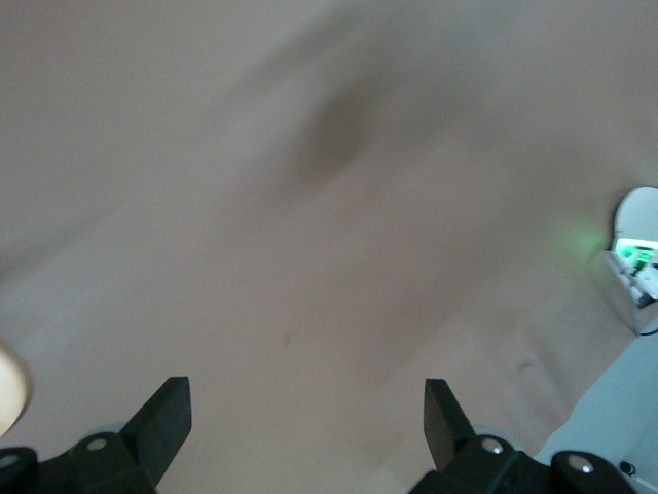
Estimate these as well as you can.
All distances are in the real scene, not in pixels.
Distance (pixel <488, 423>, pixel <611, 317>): 33.3 centimeters
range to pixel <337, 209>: 62.5 centimeters
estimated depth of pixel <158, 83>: 54.6 centimeters
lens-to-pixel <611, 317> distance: 78.9 centimeters
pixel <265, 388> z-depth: 61.1 centimeters
